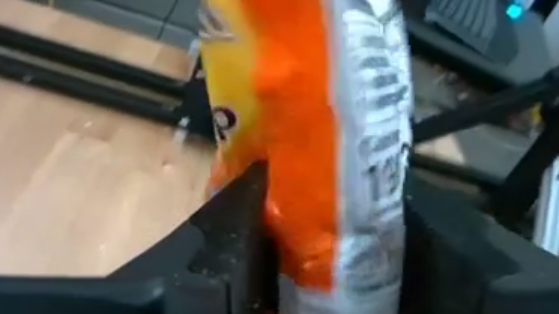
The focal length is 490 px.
Query: how far from the orange-and-silver packet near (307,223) are the gripper tips right now
(in centimetres) Just the number.
Result: 2.6
